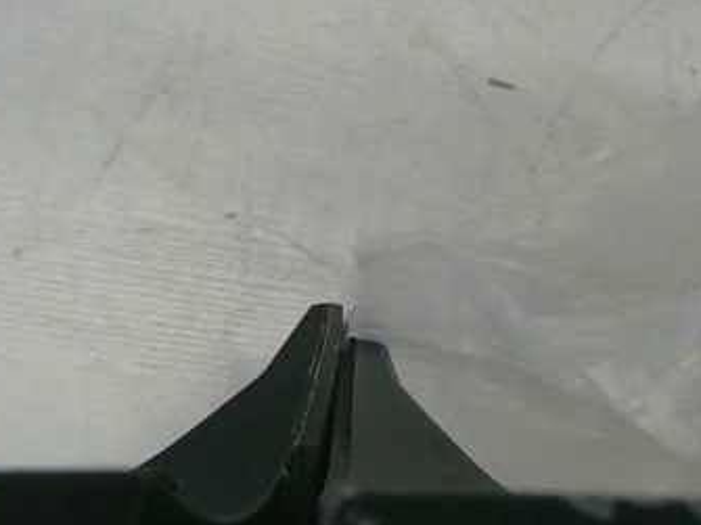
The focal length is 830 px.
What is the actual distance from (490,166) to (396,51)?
0.197 feet

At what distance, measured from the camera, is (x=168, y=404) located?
0.29 metres

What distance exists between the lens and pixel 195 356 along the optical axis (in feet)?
0.97

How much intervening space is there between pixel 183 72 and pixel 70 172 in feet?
0.19

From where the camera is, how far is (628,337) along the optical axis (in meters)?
0.32

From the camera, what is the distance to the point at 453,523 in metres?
0.03

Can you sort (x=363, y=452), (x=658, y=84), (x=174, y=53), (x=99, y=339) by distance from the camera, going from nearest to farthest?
1. (x=363, y=452)
2. (x=99, y=339)
3. (x=174, y=53)
4. (x=658, y=84)

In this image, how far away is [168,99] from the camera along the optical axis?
1.018 feet

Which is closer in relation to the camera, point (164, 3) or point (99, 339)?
point (99, 339)

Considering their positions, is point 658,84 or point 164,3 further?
point 658,84

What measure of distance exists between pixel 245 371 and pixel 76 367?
0.06 m

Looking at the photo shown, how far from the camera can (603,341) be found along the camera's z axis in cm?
32.1

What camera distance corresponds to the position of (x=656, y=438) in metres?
0.32

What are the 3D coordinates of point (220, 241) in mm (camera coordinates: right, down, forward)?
(-48, -8, 304)

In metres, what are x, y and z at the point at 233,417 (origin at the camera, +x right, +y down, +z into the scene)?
(-0.013, 0.018, 0.096)

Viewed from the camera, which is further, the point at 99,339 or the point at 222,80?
the point at 222,80

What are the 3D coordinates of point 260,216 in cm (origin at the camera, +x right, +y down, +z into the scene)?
(-3.4, -1.7, 30.9)

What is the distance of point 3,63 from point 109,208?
0.07 m

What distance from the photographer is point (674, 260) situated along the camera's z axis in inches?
13.25

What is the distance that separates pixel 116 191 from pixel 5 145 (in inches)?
1.67

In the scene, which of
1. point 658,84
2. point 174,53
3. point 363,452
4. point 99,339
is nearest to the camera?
point 363,452

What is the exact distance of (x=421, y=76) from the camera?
0.33m

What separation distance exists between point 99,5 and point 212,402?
156 mm
